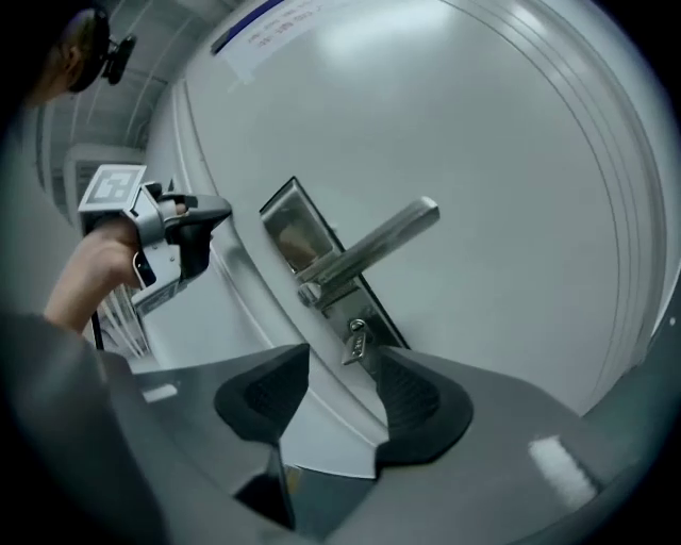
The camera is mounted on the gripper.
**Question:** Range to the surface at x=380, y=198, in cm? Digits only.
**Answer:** 15.7

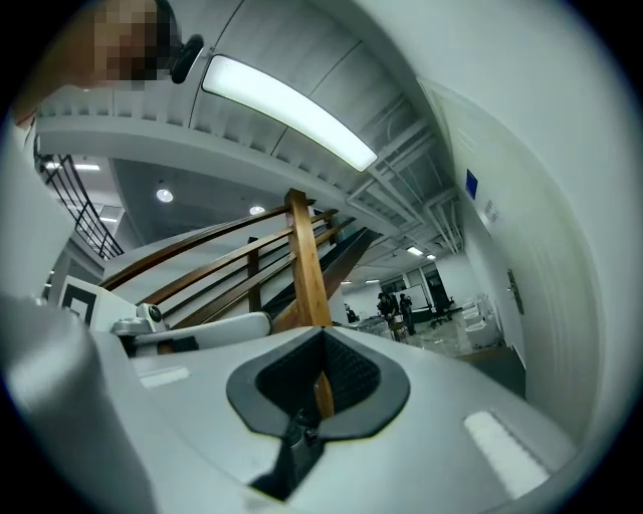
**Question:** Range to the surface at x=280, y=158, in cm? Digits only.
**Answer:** 112.8

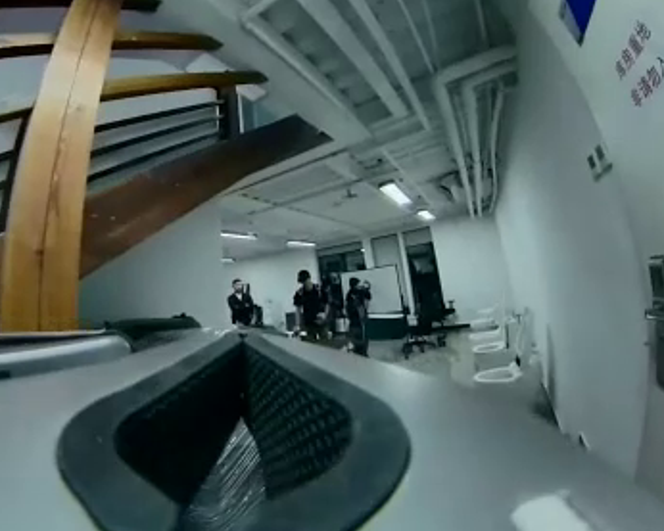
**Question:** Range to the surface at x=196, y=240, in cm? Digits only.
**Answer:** 232.4

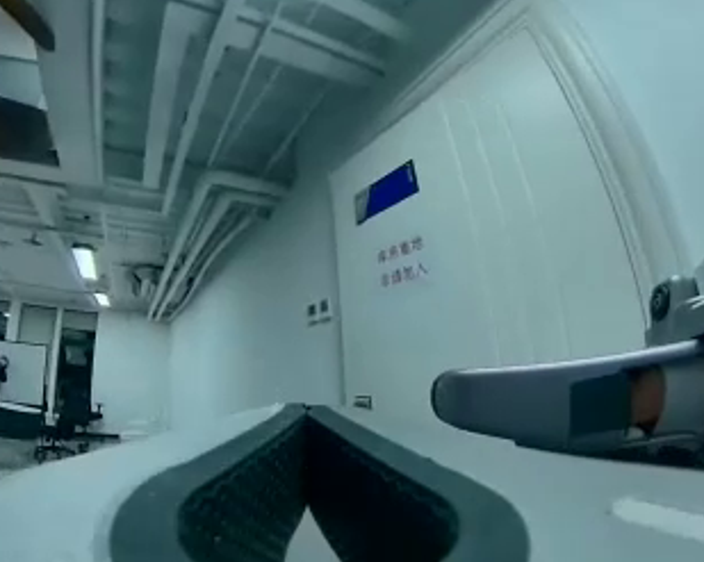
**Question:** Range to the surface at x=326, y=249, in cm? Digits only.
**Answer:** 142.6

